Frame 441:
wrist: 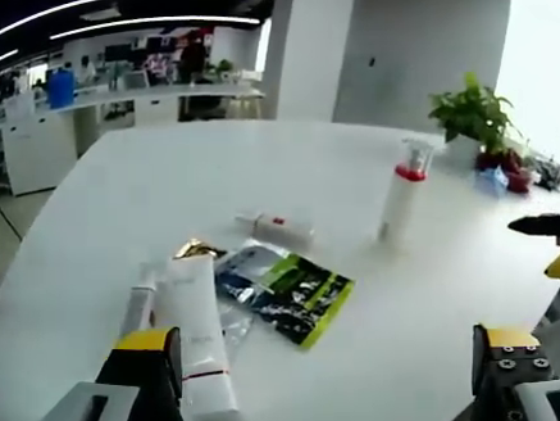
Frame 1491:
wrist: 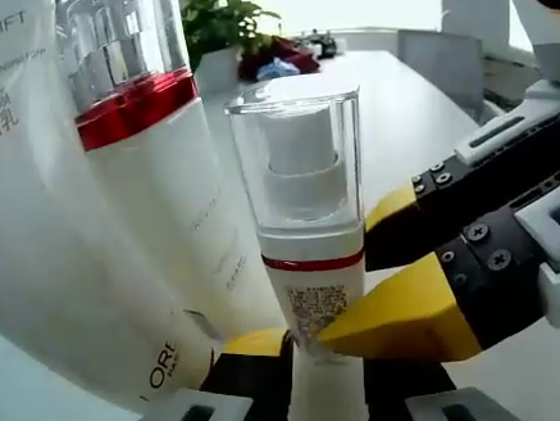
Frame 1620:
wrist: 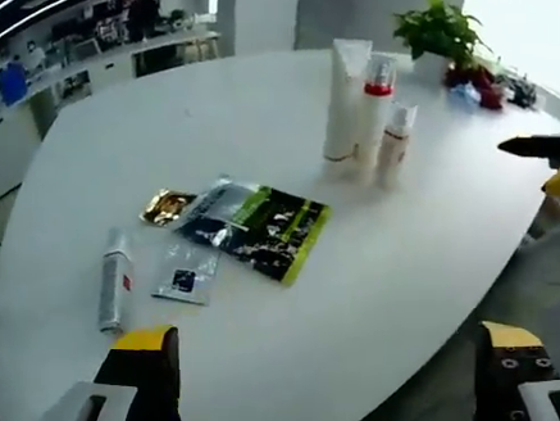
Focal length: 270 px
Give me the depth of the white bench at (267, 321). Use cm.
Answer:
22.0 cm
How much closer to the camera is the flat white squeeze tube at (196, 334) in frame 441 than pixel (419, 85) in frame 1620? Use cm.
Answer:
59.0 cm
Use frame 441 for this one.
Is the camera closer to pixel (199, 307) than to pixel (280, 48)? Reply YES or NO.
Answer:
YES
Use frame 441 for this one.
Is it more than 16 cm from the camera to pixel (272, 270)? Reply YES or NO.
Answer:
YES
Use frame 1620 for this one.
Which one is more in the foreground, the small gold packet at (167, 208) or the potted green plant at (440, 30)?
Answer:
The small gold packet
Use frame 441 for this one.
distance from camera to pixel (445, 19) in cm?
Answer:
186.3 cm
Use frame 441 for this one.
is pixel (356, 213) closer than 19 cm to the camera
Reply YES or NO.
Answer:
NO
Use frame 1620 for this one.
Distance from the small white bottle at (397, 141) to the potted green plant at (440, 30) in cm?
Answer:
82.7 cm
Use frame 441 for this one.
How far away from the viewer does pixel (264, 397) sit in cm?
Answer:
18.9 cm
